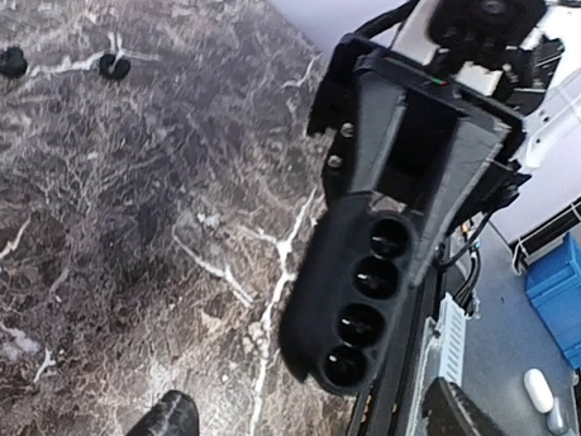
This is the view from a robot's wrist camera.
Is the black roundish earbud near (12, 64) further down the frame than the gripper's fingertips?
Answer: No.
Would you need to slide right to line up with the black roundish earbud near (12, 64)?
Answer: No.
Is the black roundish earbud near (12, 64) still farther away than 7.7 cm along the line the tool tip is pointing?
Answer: Yes.
